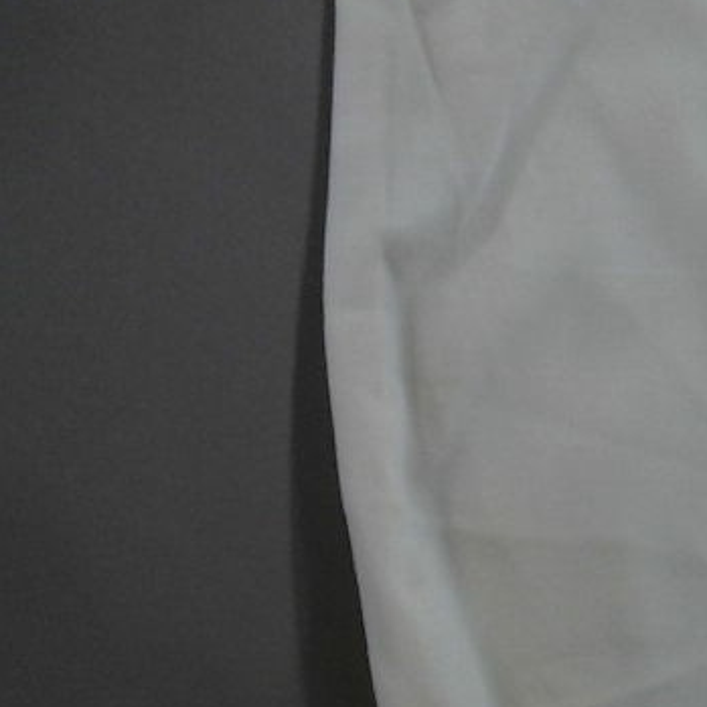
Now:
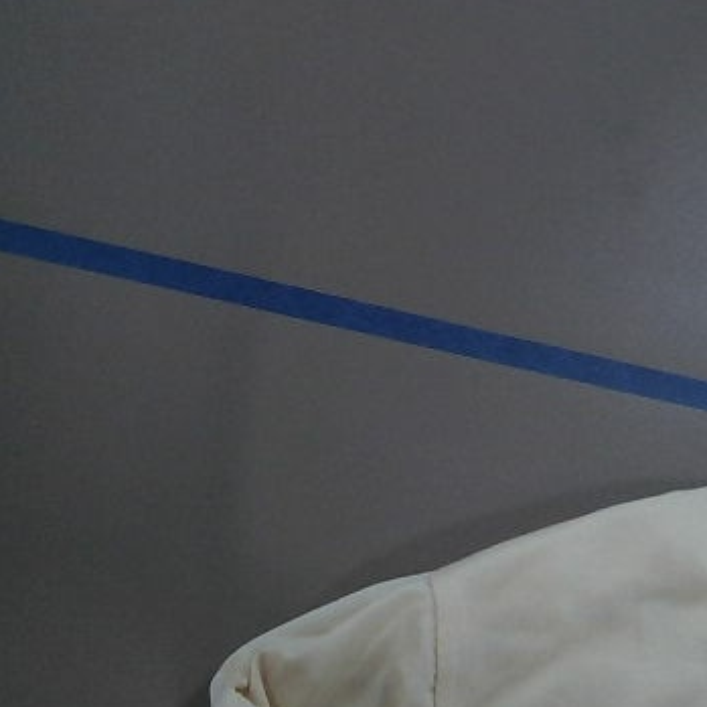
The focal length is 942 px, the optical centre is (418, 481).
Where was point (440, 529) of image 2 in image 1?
out of view
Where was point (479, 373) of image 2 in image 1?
out of view
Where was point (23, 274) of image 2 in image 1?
out of view
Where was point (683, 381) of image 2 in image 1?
out of view
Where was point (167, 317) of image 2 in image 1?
out of view
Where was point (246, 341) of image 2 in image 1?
out of view
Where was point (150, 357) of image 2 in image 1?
out of view
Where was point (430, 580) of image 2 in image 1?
out of view
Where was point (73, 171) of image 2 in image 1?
out of view
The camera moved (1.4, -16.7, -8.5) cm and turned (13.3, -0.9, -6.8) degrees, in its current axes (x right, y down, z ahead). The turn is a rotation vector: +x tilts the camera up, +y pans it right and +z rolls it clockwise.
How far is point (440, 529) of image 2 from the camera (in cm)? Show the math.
Match in image 1: out of view, so can't triangulate
Estimated depth ≈ 28.9 cm
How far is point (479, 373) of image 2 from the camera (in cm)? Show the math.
Match in image 1: out of view, so can't triangulate
Estimated depth ≈ 30.1 cm
